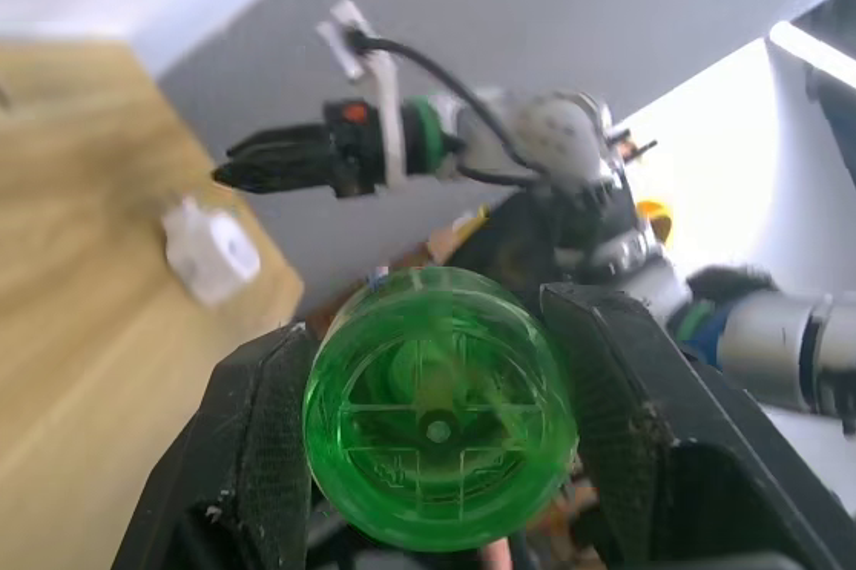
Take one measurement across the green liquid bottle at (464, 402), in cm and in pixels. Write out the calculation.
Physical size ~ 4.1 cm
Endpoints: (306, 444), (561, 377)
Size in pixels = sqrt((561 - 306)**2 + (444 - 377)**2) = 264 px
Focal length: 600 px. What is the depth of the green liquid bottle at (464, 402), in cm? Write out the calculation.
Depth = focal length * physical size / size in pixels = 600 * 4.1 / 264 = 9.3 cm
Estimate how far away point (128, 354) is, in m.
0.39
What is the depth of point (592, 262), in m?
0.39
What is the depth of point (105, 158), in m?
0.46
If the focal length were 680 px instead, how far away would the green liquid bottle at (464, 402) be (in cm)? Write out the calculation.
Depth = focal length * physical size / size in pixels = 680 * 4.1 / 264 = 10.6 cm
